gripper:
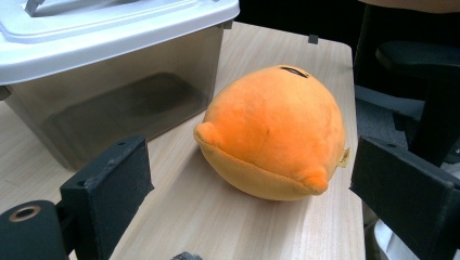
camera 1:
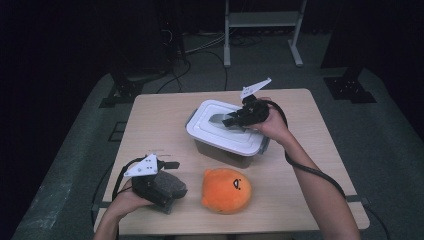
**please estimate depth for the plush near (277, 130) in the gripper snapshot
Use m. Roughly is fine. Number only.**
0.17

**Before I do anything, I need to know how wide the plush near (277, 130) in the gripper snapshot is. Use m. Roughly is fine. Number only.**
0.11

